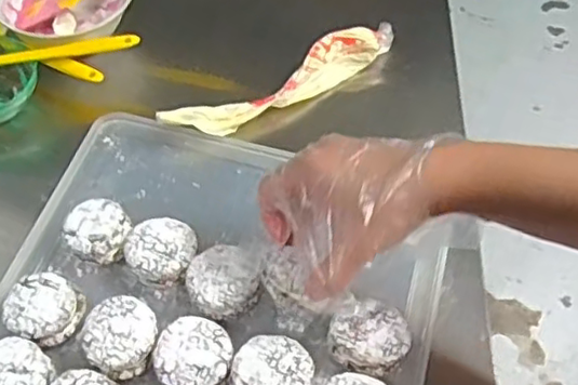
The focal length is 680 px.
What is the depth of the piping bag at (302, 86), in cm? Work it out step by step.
Edge pixels: (172, 124), (390, 23)
Actual span ≈ 20.4 cm
Span in pixels = √((390 - 172)² + (124 - 23)²) = 240 px
Depth = focal length · actual span / span in pixels = 680 · 20.4 / 240 = 57.8 cm
